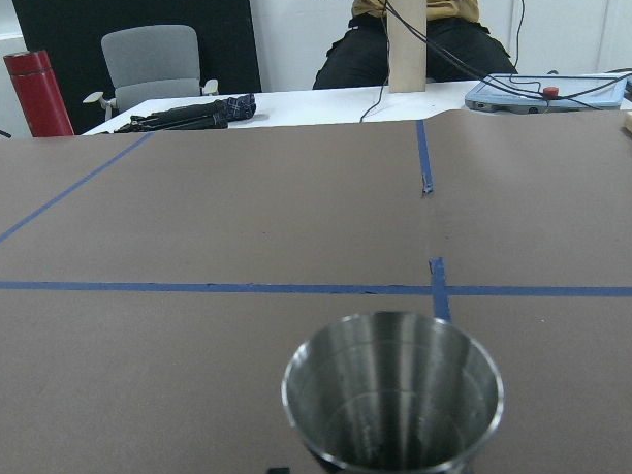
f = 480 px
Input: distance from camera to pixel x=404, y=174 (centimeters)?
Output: 50.8 centimeters
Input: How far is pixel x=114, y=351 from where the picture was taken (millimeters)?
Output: 305 millimeters
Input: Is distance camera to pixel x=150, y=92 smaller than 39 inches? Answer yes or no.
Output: No
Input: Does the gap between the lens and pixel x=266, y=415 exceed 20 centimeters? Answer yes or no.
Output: Yes
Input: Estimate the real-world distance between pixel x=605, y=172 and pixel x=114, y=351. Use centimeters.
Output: 45.8 centimeters
